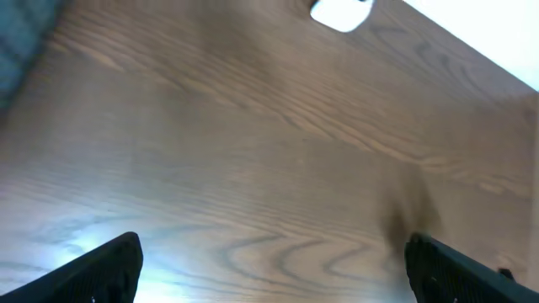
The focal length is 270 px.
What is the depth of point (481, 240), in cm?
67.2
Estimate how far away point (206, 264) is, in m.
0.39
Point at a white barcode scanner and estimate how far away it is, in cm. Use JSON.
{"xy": [341, 13], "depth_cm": 46.5}
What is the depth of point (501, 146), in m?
0.73
